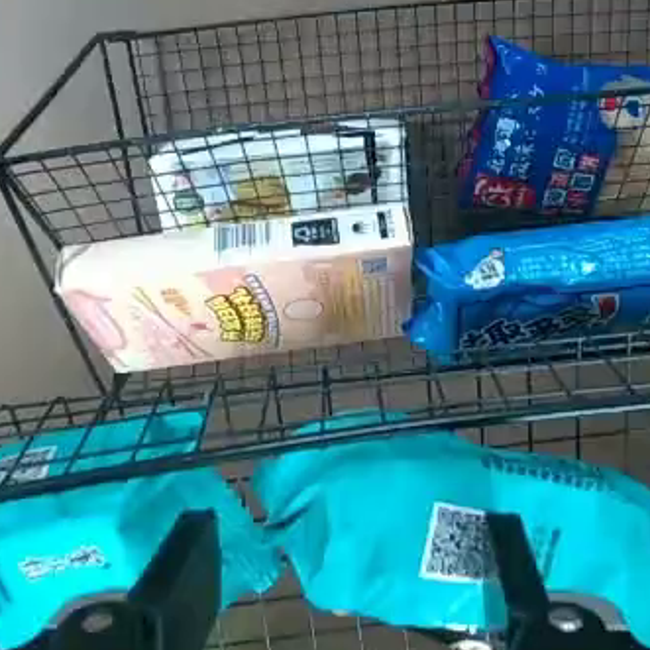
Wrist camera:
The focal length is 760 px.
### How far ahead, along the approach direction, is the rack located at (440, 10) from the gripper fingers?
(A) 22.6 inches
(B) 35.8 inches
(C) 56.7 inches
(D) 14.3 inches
D

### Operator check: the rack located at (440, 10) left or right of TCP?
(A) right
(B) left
A

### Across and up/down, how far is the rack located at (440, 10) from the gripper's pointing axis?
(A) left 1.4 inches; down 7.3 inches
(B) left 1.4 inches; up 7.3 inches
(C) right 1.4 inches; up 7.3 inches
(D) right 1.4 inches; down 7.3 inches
C

